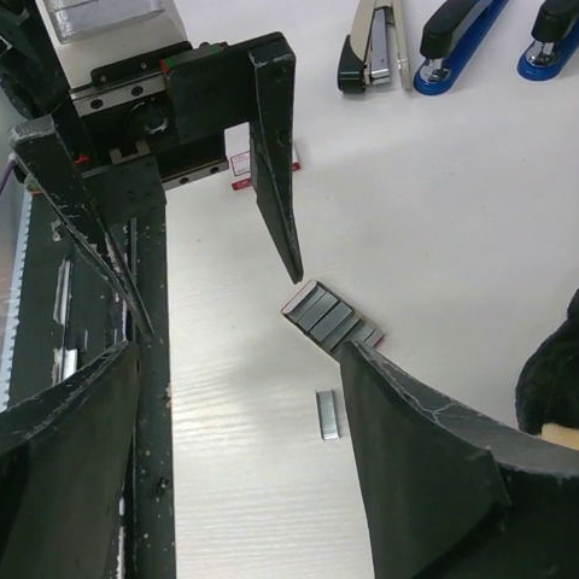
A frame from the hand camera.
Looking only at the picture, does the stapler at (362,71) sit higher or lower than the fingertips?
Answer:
Higher.
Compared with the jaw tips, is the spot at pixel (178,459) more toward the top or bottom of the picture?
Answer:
Bottom.
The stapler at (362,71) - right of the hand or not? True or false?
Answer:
true
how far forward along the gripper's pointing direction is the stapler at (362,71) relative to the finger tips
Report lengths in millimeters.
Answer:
400 mm forward.
